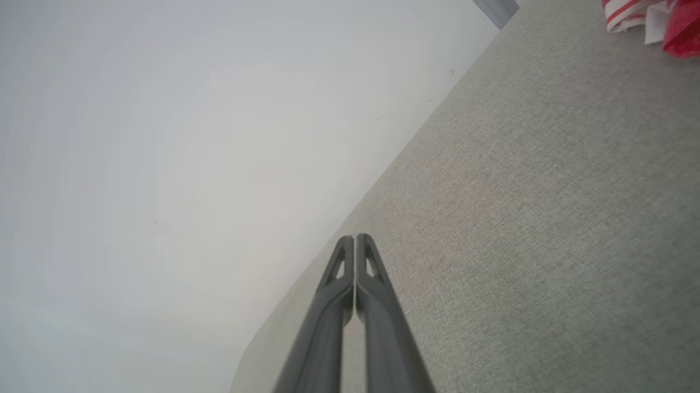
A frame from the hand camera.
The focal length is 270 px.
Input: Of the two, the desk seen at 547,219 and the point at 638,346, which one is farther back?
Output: desk seen at 547,219
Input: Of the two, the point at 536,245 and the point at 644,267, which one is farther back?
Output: point at 536,245
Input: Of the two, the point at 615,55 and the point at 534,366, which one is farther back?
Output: point at 615,55
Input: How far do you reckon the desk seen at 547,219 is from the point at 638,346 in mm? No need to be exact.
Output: 76
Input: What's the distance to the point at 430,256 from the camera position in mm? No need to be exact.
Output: 235
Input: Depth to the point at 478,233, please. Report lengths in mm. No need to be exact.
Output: 205
